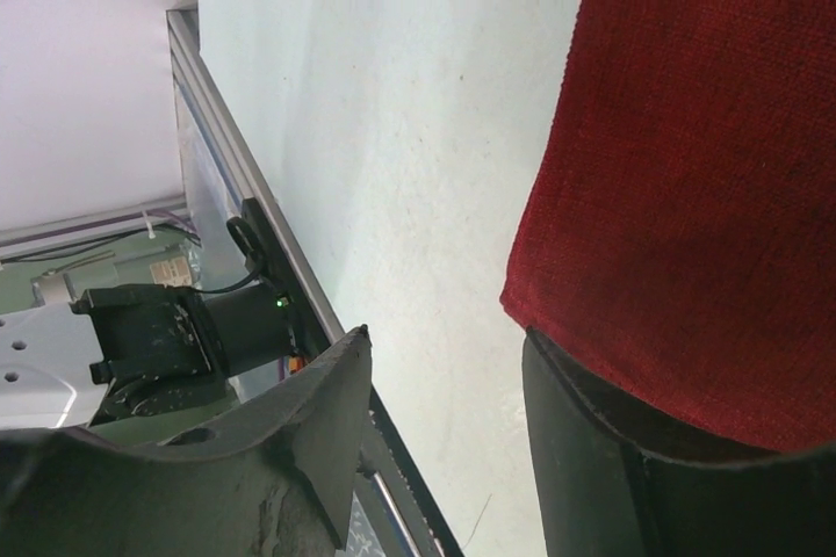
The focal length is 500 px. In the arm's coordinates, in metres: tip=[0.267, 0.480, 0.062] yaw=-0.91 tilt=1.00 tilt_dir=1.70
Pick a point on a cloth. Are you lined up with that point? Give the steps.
Cloth: pixel (722, 260)
Going straight down, the gripper lands at: (536, 299)
Gap right in the image ≈ 0.056 m
Gap up in the image ≈ 0.034 m
Image right, in the arm's axes = (cos(yaw), sin(yaw)) = (cos(-0.91), sin(-0.91)) = (0.614, -0.790)
Image up, in the arm's axes = (-sin(yaw), cos(yaw)) = (0.790, 0.614)
Move = gap right × image right + gap up × image up = 0.056 × (0.614, -0.790) + 0.034 × (0.790, 0.614) = (0.061, -0.023) m
Goal = tip + move = (0.267, 0.480) + (0.061, -0.023) = (0.328, 0.457) m
Length of the move = √(0.061² + (-0.023)²) = 0.065 m
Lined up (within 0.02 m)? 0.065 ≥ 0.02, so no
